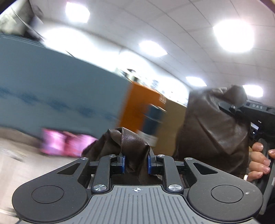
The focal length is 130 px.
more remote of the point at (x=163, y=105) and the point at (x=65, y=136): The point at (x=163, y=105).
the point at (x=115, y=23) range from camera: 252 cm.
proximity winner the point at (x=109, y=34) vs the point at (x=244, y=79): The point at (x=244, y=79).
